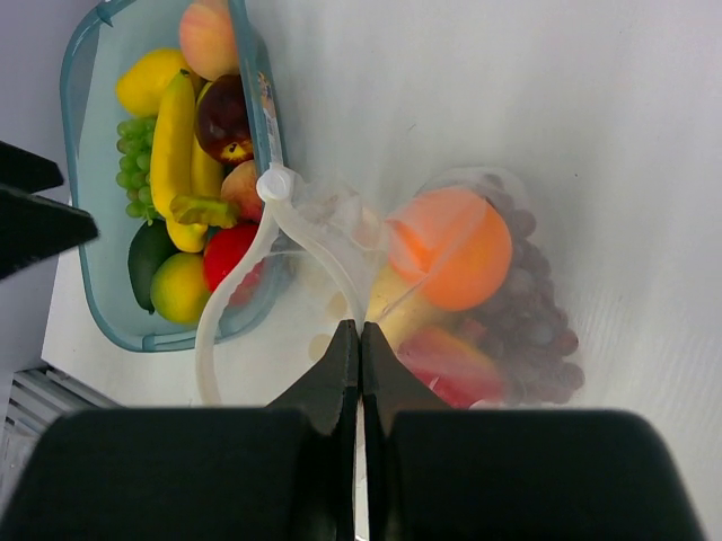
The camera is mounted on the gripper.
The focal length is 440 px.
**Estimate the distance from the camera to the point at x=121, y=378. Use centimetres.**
56.1

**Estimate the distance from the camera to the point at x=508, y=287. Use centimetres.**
35.5

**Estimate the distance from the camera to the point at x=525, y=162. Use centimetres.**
37.0

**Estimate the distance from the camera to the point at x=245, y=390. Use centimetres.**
47.9

